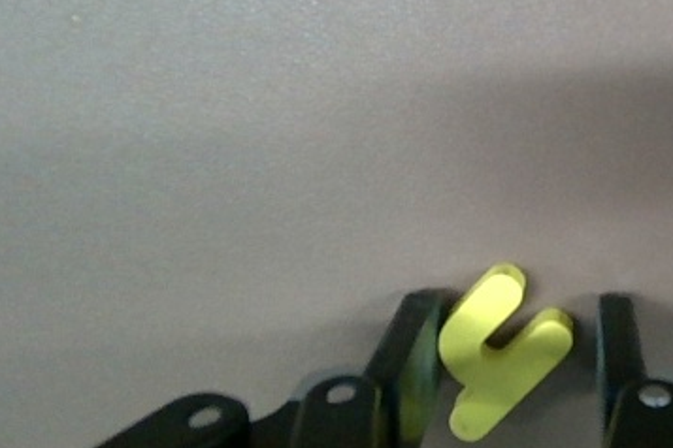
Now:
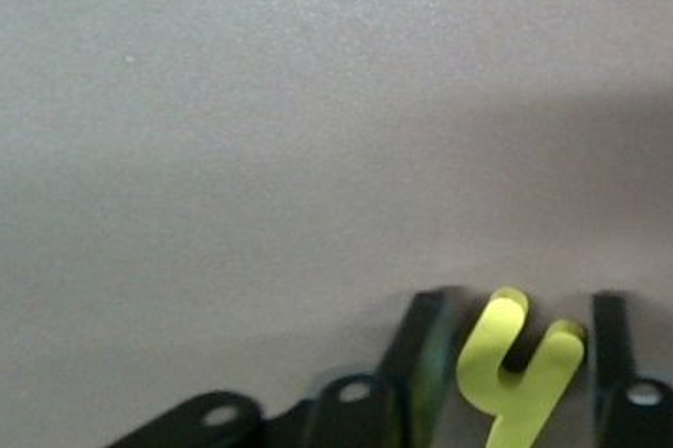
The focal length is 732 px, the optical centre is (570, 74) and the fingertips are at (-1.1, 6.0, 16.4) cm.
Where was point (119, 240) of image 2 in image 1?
[69, 205]
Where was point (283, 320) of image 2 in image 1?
[258, 309]
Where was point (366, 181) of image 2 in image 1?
[326, 145]
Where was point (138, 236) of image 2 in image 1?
[90, 200]
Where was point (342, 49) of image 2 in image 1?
[298, 9]
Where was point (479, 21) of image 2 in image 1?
out of view
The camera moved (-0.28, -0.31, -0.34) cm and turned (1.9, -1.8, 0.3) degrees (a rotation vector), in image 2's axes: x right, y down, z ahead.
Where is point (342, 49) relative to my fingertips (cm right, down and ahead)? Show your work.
In image 1: (298, 9)
Lens distortion: small
Without the rotation = (298, 9) rotated by (-1.9, 1.8, -0.3) degrees = (324, 35)
Disparity in x = 324 - 342 = -18 px
Pixels from centre = 324 - 570 = -246 px
Depth = (focal length * move right - pixels from centre * move ahead) / disparity = (732 * (-0.28) - (-246) * (-0.34)) / (-18) = (-204.96 - 83.64) / (-18) = -288.6 / (-18) = 16.0 cm
Right of the camera = (x - centre x) * depth / focal length = (342 - 570) * 16.0 / 732 = -5.0 cm
Down from the camera = (y - centre y) * depth / focal length = (49 - 74) * 16.0 / 732 = -0.5 cm
Offset = (right, down, depth) - fingertips = (-5.0, -0.5, 16.0) - (-1.1, 6.0, 16.4) = (-3.9, -6.5, -0.4) cm
Between the fingers? no
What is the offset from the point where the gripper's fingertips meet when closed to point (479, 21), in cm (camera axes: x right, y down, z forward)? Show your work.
In image 1: out of view, so can't triangulate
Estimated depth ≈ 16.0 cm
Right of the camera = (x - centre x) * depth / focal length = (479 - 570) * 16.0 / 732 = -2.0 cm
Down from the camera = (y - centre y) * depth / focal length = (21 - 74) * 16.0 / 732 = -1.2 cm
Offset = (right, down, depth) - fingertips = (-2.0, -1.2, 16.0) - (-1.1, 6.0, 16.4) = (-0.9, -7.2, -0.4) cm
Between the fingers? no
